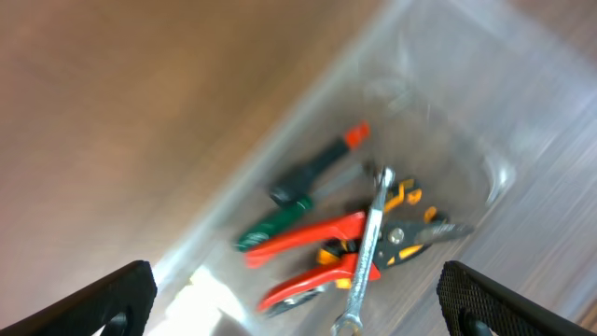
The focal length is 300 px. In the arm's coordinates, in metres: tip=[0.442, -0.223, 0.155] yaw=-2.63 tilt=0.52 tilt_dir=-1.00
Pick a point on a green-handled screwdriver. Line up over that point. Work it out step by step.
Green-handled screwdriver: pixel (278, 220)
Going straight down, the gripper lands at: (304, 220)
Offset right in the picture ≈ -0.021 m
Offset up in the picture ≈ 0.000 m
Picture right, in the arm's axes = (cos(yaw), sin(yaw)) = (cos(-2.63), sin(-2.63)) = (-0.872, -0.490)
Picture up, in the arm's axes = (-sin(yaw), cos(yaw)) = (0.490, -0.872)
Move = offset right × picture right + offset up × picture up = -0.021 × (-0.872, -0.490) + 0.000 × (0.490, -0.872) = (0.018, 0.010) m
Target = tip + move = (0.442, -0.223) + (0.018, 0.010) = (0.460, -0.213) m
Distance to move = √(0.018² + 0.010²) = 0.021 m
Lined up to begin with (within 0.02 m)? 0.021 ≥ 0.02, so no
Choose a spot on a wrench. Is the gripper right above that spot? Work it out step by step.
Wrench: pixel (349, 320)
Going straight down, the gripper lands at: (304, 220)
Offset right in the picture ≈ 0.039 m
Offset up in the picture ≈ -0.082 m
Picture right, in the arm's axes = (cos(yaw), sin(yaw)) = (cos(-2.63), sin(-2.63)) = (-0.872, -0.490)
Picture up, in the arm's axes = (-sin(yaw), cos(yaw)) = (0.490, -0.872)
Move = offset right × picture right + offset up × picture up = 0.039 × (-0.872, -0.490) + (-0.082) × (0.490, -0.872) = (-0.074, 0.052) m
Target = tip + move = (0.442, -0.223) + (-0.074, 0.052) = (0.368, -0.171) m
Distance to move = √((-0.074)² + 0.052²) = 0.090 m
Lined up (within 0.02 m)? 0.090 ≥ 0.02, so no
